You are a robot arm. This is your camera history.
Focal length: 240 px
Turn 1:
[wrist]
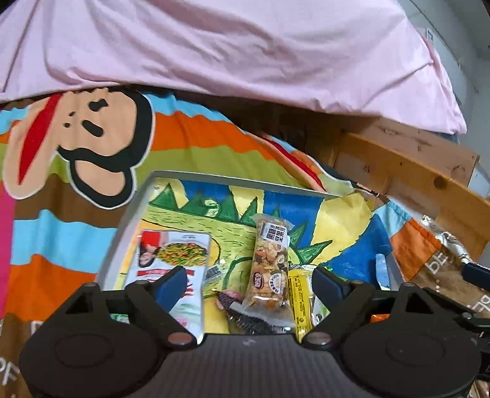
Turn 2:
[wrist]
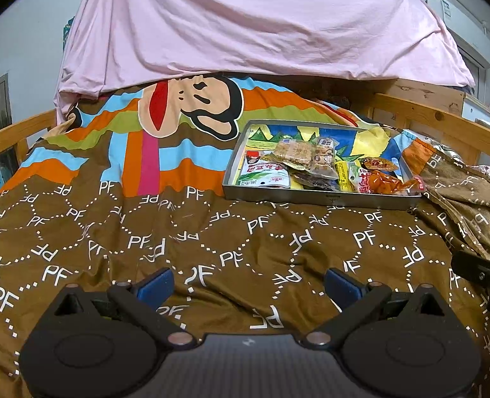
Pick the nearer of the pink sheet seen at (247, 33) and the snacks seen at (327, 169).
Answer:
The snacks.
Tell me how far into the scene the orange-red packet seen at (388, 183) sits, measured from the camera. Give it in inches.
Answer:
13.6 inches.
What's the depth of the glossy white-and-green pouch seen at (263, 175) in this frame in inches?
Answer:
16.3 inches.
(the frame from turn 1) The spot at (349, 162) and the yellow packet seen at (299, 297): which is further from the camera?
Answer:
The spot at (349, 162).
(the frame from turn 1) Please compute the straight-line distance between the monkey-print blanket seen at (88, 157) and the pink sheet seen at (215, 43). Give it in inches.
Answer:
13.4 inches.
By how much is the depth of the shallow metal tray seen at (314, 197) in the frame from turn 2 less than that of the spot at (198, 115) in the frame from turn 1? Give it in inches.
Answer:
2.6 inches.
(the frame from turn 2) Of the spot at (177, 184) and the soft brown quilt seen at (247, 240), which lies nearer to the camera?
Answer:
The soft brown quilt seen at (247, 240).
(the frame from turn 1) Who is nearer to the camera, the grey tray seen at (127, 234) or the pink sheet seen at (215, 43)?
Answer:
The grey tray.
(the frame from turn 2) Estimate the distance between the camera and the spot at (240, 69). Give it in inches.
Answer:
25.4 inches.
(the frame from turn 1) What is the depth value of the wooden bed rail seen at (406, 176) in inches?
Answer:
15.5 inches.
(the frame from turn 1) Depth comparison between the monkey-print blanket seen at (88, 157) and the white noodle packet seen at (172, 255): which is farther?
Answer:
The monkey-print blanket.
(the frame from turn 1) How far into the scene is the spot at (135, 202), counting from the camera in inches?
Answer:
11.5 inches.
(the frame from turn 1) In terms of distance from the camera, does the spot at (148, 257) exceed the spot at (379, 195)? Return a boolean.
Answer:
False
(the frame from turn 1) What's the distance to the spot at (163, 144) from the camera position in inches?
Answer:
14.8 inches.
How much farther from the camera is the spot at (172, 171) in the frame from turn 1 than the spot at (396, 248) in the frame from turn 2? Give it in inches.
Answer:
3.5 inches.
